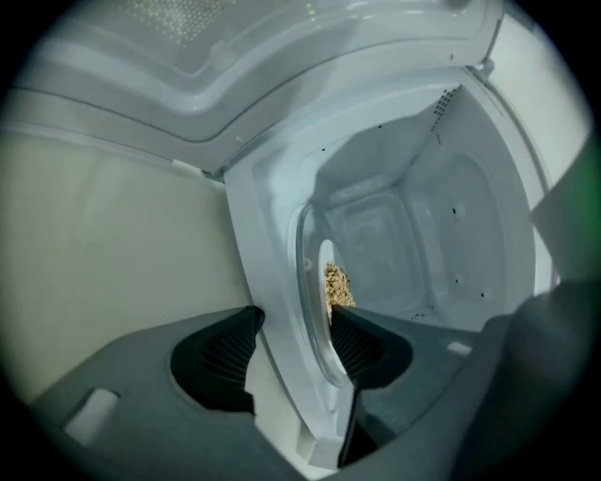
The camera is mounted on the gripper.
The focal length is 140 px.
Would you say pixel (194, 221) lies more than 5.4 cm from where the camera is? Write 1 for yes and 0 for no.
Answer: 1
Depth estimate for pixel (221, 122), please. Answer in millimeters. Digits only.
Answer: 65
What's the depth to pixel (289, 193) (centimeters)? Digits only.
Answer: 15.0
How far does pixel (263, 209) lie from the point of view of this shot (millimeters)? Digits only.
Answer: 107
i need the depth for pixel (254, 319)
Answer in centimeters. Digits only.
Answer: 8.8
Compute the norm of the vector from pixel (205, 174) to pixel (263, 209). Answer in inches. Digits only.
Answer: 2.5
